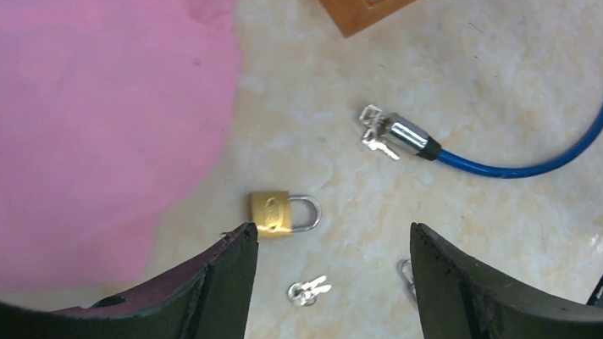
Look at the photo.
To line up with the brass padlock at <271, 211>, the gripper must shift left.
The gripper's remaining advance to be level with the brass padlock at <271, 211> is 0.088 m.
